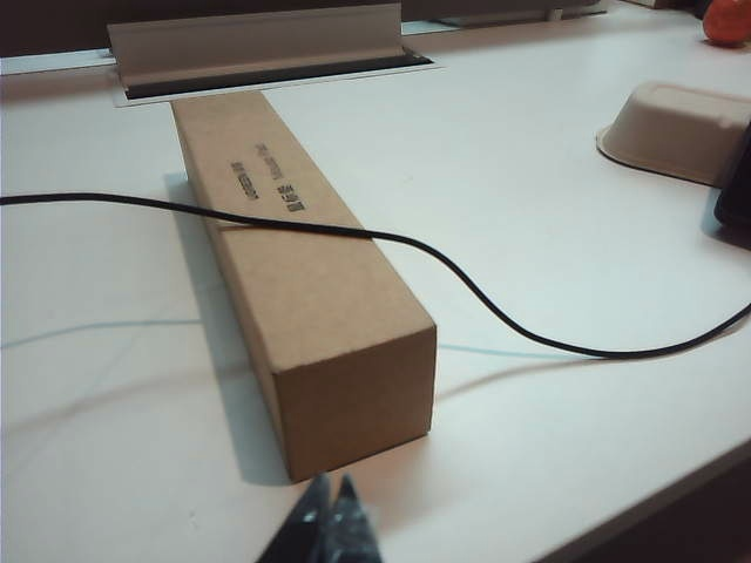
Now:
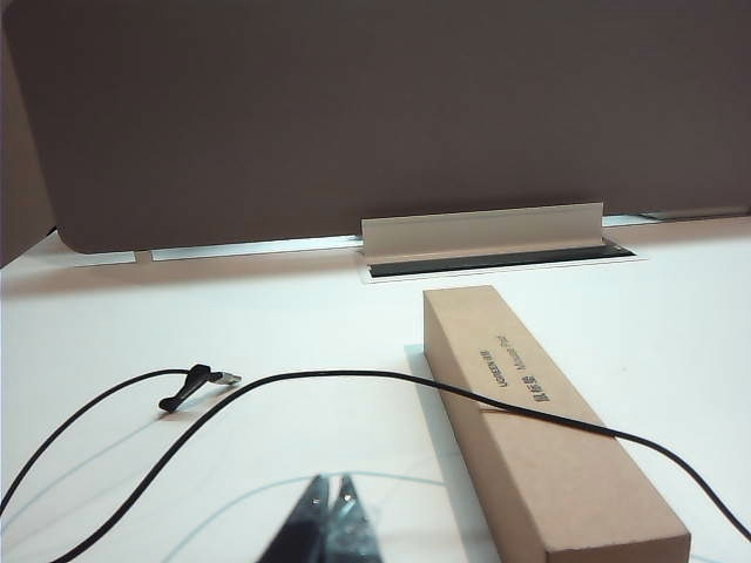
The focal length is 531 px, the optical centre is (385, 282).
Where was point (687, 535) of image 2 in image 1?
[432, 327]
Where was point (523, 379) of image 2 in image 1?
[279, 189]
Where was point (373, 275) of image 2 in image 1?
[130, 96]
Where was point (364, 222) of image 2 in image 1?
[111, 28]
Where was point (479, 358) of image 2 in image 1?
[228, 171]
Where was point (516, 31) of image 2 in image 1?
out of view
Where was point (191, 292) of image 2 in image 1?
out of view
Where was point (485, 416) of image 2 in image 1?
[225, 235]
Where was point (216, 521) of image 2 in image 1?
out of view
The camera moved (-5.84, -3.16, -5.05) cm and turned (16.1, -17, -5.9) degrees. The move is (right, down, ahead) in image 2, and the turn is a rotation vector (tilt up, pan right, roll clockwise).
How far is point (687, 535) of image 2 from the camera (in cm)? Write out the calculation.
In image 1: (432, 327)
Lens distortion: small
Without the rotation = (432, 327) rotated by (-16.1, 17, 5.9) degrees = (596, 511)
Disparity in x = 596 − 687 = -91 px
Pixels from centre = 596 − 385 = 211 px
Depth = (focal length × move right − pixels from centre × move ahead) / disparity = (531 × (-5.84) − 211 × (-5.05)) / (-91) = (-3101.04 − (-1065.55)) / (-91) = -2035.49 / (-91) = 22.4 cm
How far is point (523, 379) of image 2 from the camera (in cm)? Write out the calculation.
In image 1: (279, 189)
Lens distortion: small
Without the rotation = (279, 189) rotated by (-16.1, 17, 5.9) degrees = (441, 338)
Disparity in x = 441 − 523 = -82 px
Pixels from centre = 441 − 385 = 56 px
Depth = (focal length × move right − pixels from centre × move ahead) / disparity = (531 × (-5.84) − 56 × (-5.05)) / (-82) = (-3101.04 − (-282.8)) / (-82) = -2818.24 / (-82) = 34.4 cm
